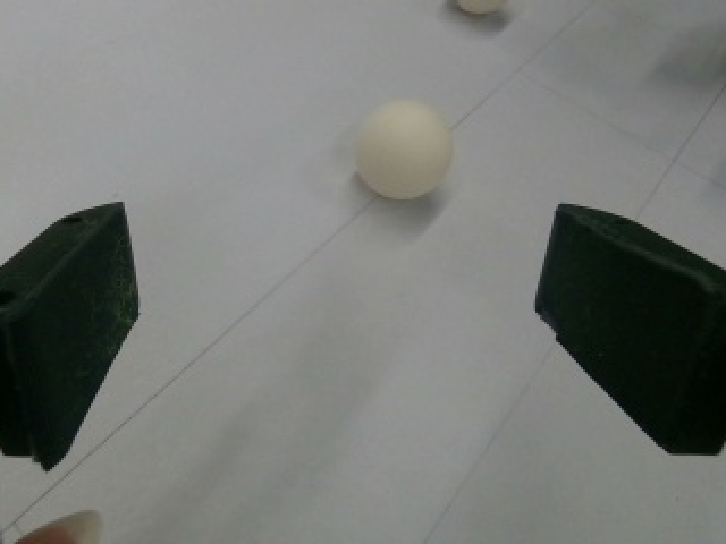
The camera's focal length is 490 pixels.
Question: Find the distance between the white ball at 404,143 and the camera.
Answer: The camera sees the white ball at 404,143 at a depth of 187 millimetres.

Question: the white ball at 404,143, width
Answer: In reality, the white ball at 404,143 is 37 millimetres wide.

